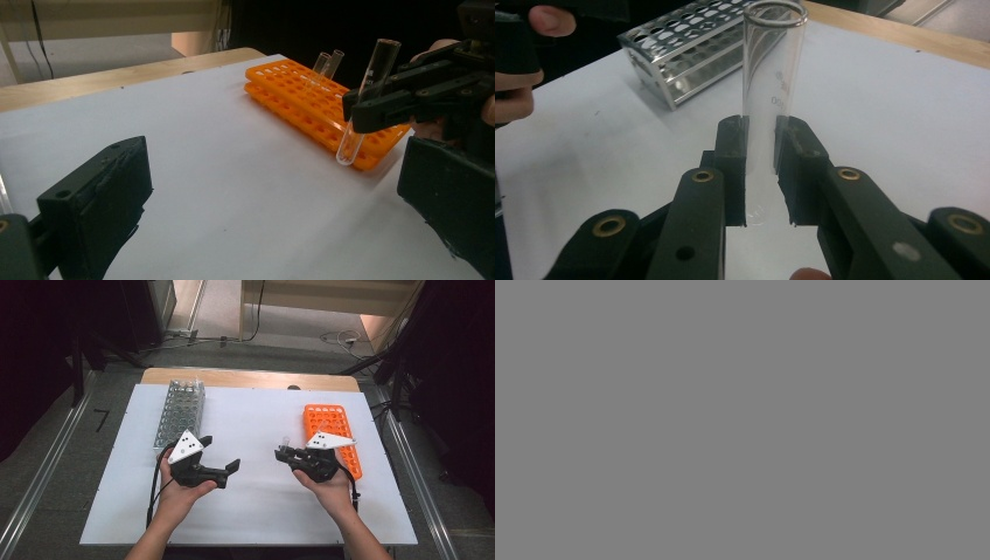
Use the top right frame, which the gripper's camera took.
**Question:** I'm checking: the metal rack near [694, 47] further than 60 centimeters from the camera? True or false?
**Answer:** False.

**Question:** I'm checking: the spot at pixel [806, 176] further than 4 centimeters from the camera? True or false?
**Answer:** True.

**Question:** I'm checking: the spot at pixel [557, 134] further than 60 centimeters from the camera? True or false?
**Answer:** False.

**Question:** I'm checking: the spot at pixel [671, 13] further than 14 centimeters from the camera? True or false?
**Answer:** True.

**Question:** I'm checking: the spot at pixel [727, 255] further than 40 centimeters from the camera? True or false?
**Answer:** False.

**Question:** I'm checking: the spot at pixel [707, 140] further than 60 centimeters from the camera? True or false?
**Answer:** False.

